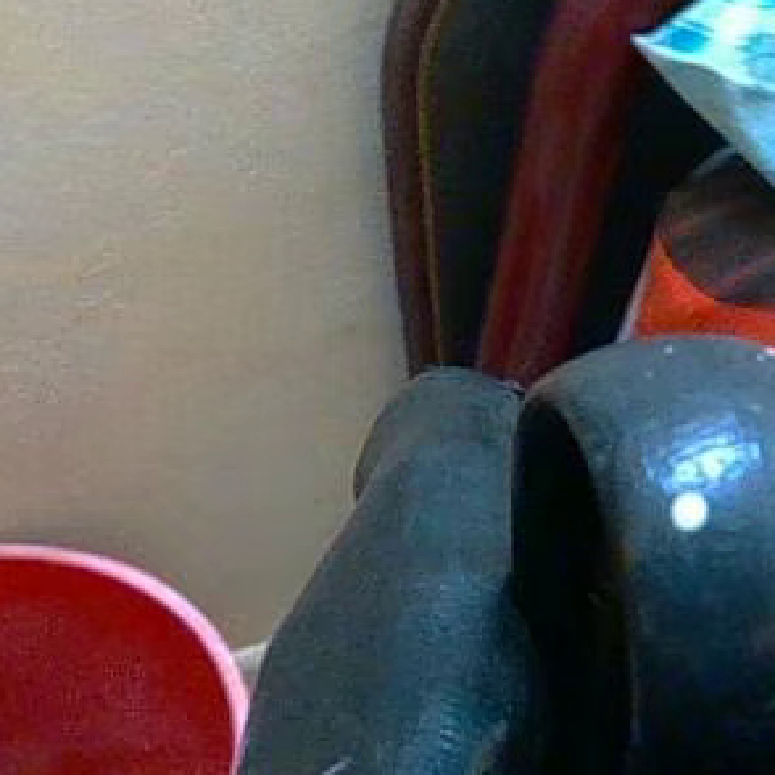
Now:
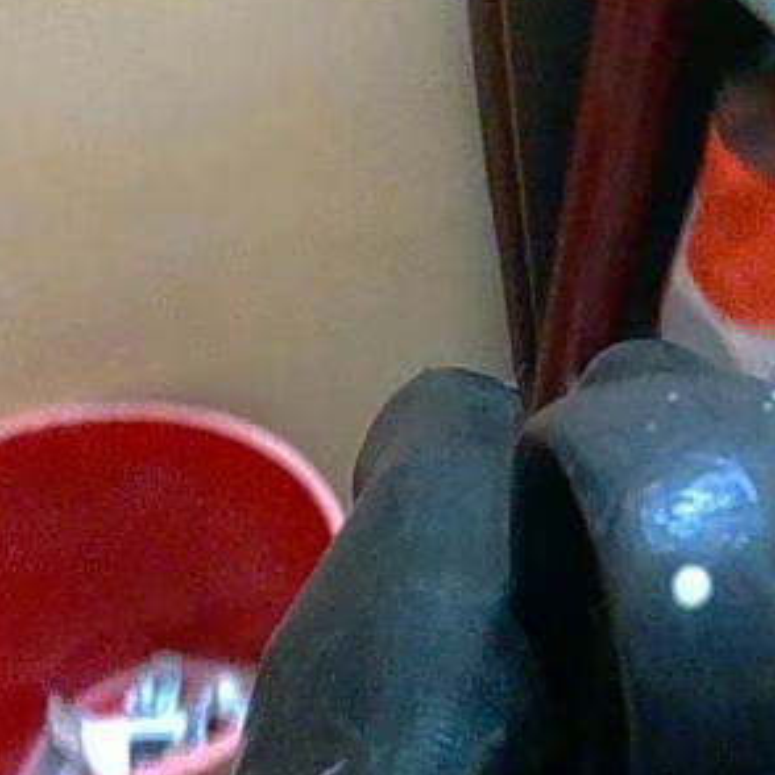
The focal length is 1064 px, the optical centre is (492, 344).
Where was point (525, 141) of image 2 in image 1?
[442, 245]
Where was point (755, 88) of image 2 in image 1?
[703, 198]
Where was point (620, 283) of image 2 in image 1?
hidden
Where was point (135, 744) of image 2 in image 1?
out of view
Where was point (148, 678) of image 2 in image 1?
out of view
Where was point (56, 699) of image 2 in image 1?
out of view
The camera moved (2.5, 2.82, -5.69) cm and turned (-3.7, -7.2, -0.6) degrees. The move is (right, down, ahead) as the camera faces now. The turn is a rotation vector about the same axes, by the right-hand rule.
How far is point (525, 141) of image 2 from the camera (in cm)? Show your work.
In image 1: (442, 245)
Lens distortion: small
Without the rotation = (442, 245) rotated by (3.7, 7.2, 0.6) degrees = (578, 175)
Parallax in x = 578 − 525 = 53 px
Pixels from centre = 578 − 492 = 86 px
Depth = (focal length × move right − pixels from centre × move ahead) / parallax = (1064 × 2.5 − 86 × (-5.69)) / 53 = (2660 − (-489.34)) / 53 = 3149.34 / 53 = 59.4 cm
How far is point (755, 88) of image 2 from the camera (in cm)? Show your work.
In image 1: (703, 198)
Lens distortion: small
Without the rotation = (703, 198) rotated by (3.7, 7.2, 0.6) degrees = (852, 124)
Parallax in x = 852 − 755 = 97 px
Pixels from centre = 852 − 492 = 360 px
Depth = (focal length × move right − pixels from centre × move ahead) / parallax = (1064 × 2.5 − 360 × (-5.69)) / 97 = (2660 − (-2048.4)) / 97 = 4708.4 / 97 = 48.5 cm
